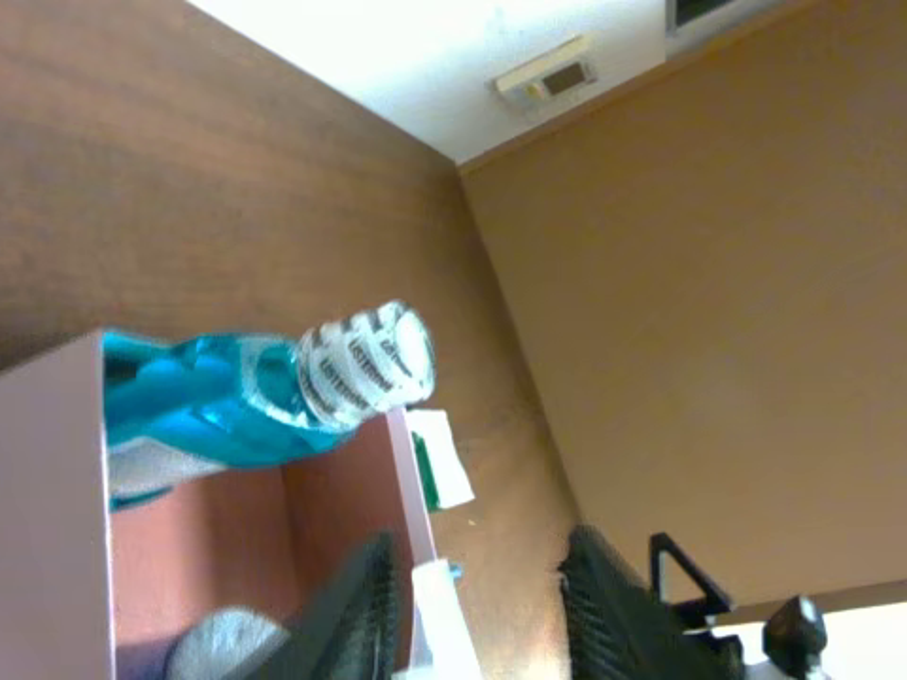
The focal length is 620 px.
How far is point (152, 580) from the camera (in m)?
0.275
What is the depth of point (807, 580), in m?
0.913
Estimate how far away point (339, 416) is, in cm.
18.4
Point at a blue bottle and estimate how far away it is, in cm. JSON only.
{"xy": [233, 399], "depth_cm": 17.2}
